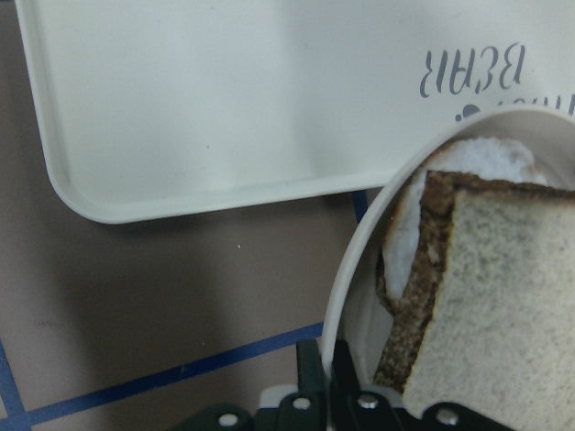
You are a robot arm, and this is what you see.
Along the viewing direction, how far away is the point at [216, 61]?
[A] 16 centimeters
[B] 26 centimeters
B
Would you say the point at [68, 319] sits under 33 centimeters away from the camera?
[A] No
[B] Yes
B
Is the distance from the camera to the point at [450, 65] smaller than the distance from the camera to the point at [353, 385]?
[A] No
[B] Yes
A
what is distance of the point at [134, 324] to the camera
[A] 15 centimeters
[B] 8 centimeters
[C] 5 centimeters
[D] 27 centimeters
D
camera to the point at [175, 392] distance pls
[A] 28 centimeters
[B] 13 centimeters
A
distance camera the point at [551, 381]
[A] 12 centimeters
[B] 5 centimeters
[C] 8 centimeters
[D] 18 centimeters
D
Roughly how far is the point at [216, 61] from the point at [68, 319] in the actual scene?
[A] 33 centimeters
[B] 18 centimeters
B
